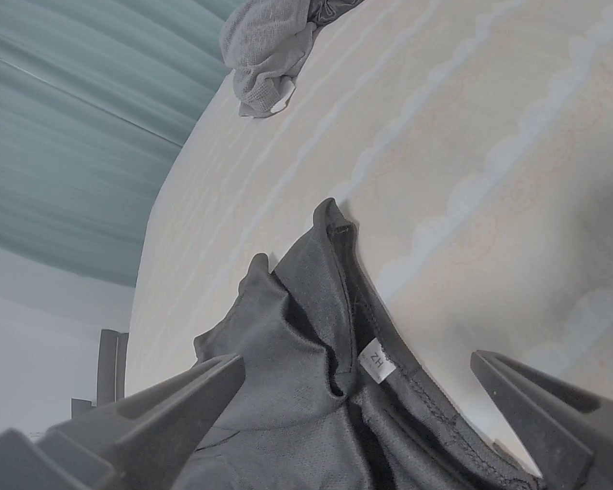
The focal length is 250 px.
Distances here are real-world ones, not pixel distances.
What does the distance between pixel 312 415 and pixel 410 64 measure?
0.247 m

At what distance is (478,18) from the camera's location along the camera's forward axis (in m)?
0.115

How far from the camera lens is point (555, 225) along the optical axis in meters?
0.070

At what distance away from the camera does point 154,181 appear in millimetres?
1625

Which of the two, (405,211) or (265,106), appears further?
(265,106)

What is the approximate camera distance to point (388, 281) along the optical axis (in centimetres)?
12.7

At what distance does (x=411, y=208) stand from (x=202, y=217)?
38.3 cm

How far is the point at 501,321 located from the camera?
3.11 inches

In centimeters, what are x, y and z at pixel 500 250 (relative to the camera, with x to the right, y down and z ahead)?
(8.2, 0.3, 8.6)

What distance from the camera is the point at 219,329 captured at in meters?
0.224

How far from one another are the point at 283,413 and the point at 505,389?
0.392ft

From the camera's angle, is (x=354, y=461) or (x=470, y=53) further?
(x=470, y=53)

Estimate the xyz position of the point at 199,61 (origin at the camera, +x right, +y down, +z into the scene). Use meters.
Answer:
(-0.639, -1.002, 1.169)

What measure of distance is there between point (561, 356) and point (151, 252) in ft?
3.435

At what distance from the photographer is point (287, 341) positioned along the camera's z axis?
0.149m

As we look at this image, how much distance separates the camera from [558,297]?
2.50 inches

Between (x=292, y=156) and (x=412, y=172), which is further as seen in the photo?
(x=292, y=156)

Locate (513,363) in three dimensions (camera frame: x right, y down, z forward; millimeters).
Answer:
(67, 41, 61)

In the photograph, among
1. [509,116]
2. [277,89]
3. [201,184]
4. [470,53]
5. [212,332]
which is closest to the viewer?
[509,116]

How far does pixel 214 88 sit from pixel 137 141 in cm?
59.5

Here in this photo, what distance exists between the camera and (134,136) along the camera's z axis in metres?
1.356

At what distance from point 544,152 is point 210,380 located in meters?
0.163

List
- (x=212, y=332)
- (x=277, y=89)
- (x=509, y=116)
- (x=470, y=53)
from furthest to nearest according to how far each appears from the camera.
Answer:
(x=277, y=89)
(x=212, y=332)
(x=470, y=53)
(x=509, y=116)
